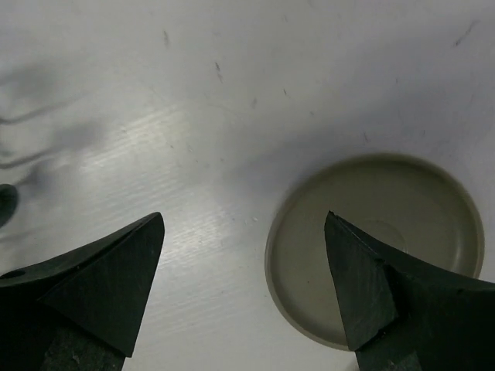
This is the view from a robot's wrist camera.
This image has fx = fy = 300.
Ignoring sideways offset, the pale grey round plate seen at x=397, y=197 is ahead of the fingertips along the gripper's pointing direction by 0.039 meters.
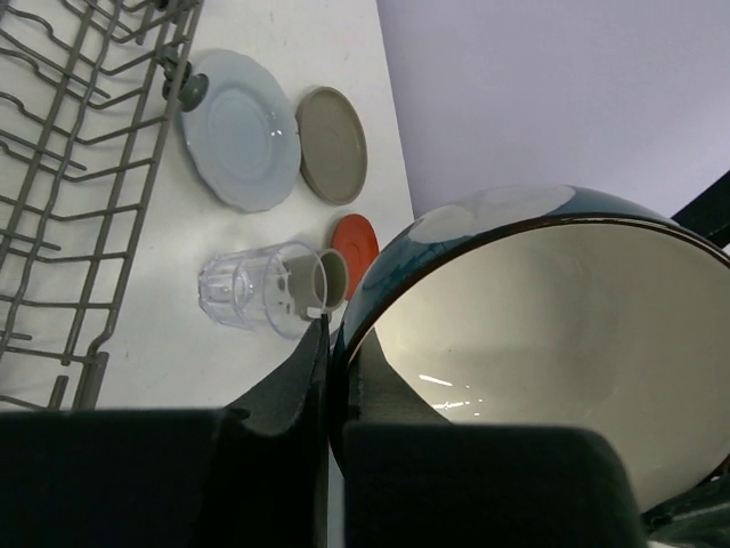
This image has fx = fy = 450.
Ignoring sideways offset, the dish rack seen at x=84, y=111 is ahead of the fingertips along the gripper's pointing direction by 0.200 meters.
